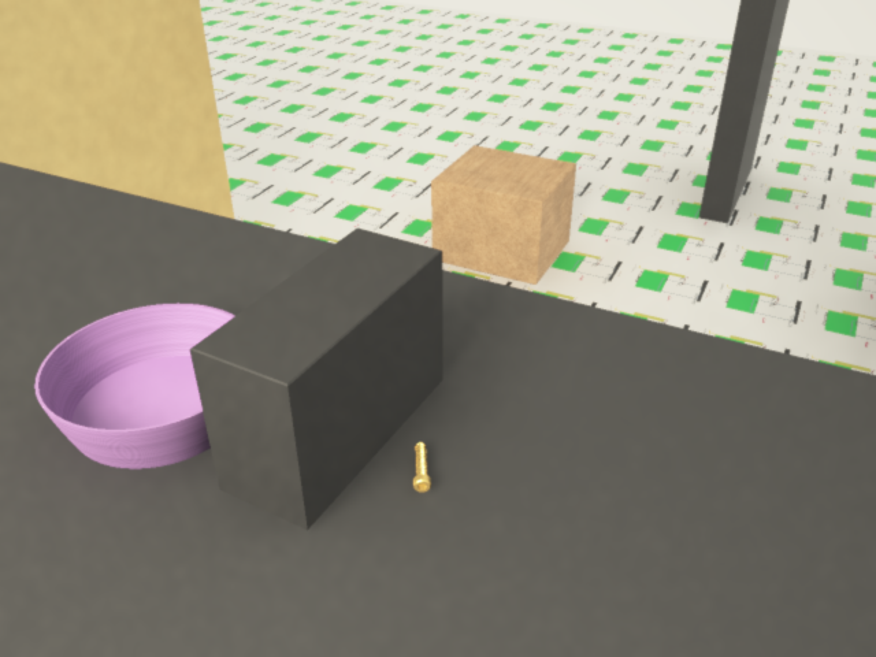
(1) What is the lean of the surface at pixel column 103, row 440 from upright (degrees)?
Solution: Around 14°
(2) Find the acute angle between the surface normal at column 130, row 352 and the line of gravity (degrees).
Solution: Around 72°
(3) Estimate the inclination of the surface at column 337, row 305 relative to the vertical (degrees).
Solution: Around 90°
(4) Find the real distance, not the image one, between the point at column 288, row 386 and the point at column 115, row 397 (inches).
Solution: Around 8 inches
